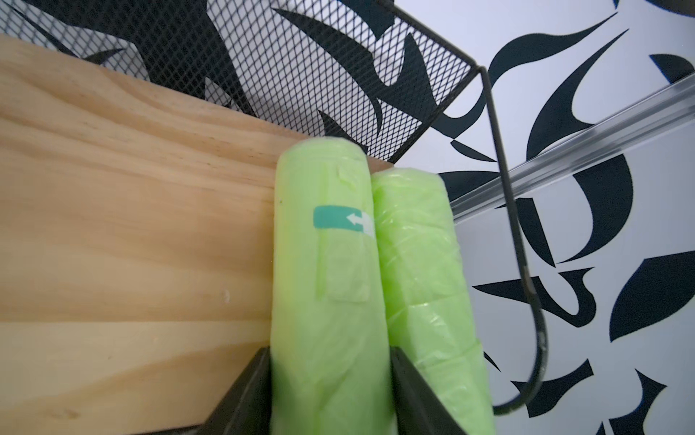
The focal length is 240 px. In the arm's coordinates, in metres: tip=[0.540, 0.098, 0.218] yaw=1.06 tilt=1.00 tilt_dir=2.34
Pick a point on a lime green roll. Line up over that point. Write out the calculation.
Lime green roll: at (327, 282)
Where the gripper would land: (336, 358)
Offset right in the picture ≈ -0.013 m
Offset up in the picture ≈ 0.021 m
Picture right, in the arm's axes = (cos(yaw), sin(yaw)) = (cos(1.06), sin(1.06)) = (0.489, 0.872)
Picture up, in the arm's axes = (-sin(yaw), cos(yaw)) = (-0.872, 0.489)
Move = offset right × picture right + offset up × picture up = -0.013 × (0.489, 0.872) + 0.021 × (-0.872, 0.489) = (-0.025, -0.001) m
Goal = tip + move = (0.540, 0.098) + (-0.025, -0.001) = (0.515, 0.097) m
Distance to move = √((-0.025)² + (-0.001)²) = 0.025 m
Already lined up (within 0.02 m)? 0.025 ≥ 0.02, so no
